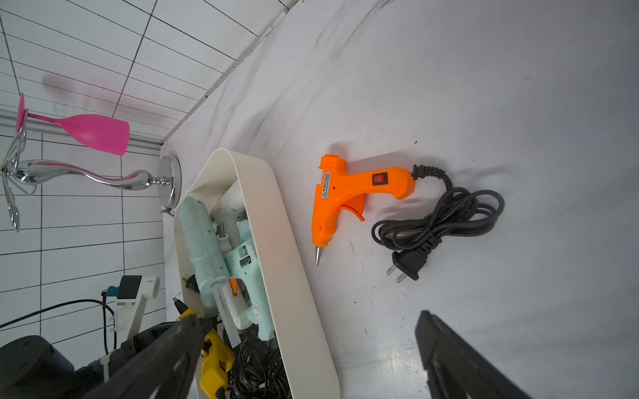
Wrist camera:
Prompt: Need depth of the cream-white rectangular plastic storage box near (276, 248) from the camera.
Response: 27.9cm.

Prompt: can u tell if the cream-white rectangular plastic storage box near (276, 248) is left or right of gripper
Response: Left.

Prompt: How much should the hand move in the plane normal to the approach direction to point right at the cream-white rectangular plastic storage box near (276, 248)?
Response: Left: 4.6cm, down: 8.8cm.

